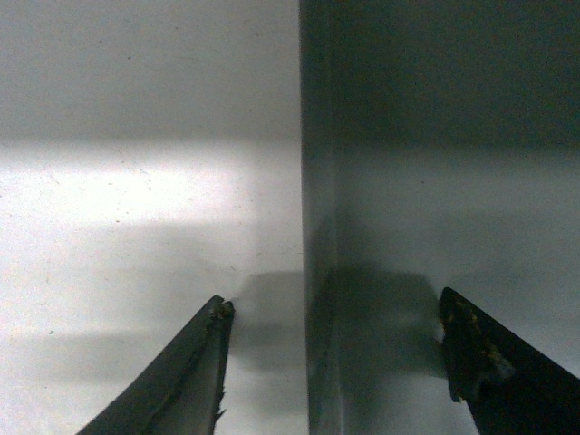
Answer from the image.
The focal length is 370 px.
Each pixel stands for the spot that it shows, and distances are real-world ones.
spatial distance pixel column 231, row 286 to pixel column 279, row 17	7.9cm.
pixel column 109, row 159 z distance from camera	10.7cm.
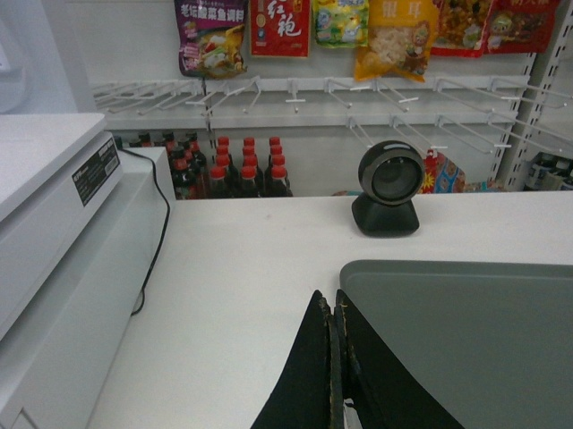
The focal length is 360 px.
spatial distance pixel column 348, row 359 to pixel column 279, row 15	91.0cm.
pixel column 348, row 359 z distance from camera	8.0cm.
